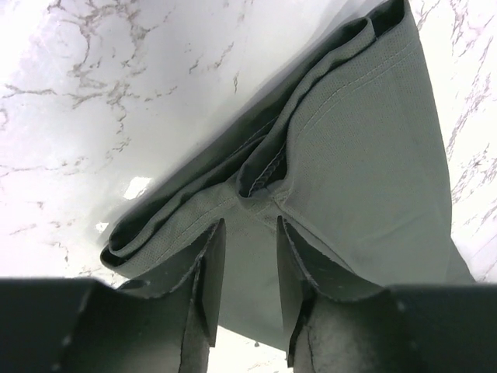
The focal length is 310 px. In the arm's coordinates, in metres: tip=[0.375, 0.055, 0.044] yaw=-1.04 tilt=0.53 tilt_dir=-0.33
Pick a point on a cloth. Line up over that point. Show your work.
Cloth: pixel (338, 155)
Spot straight below the gripper: (232, 201)
Offset right in the picture ≈ 0.073 m
Offset up in the picture ≈ 0.013 m
Picture right, in the arm's axes = (cos(yaw), sin(yaw)) = (cos(-1.04), sin(-1.04)) = (0.506, -0.862)
Picture up, in the arm's axes = (-sin(yaw), cos(yaw)) = (0.862, 0.506)
Move = offset right × picture right + offset up × picture up = 0.073 × (0.506, -0.862) + 0.013 × (0.862, 0.506) = (0.048, -0.056) m
Target = tip + move = (0.375, 0.055) + (0.048, -0.056) = (0.423, -0.001) m
Length of the move = √(0.048² + (-0.056)²) = 0.074 m
Lined up before moving (within 0.02 m)? 0.074 ≥ 0.02, so no
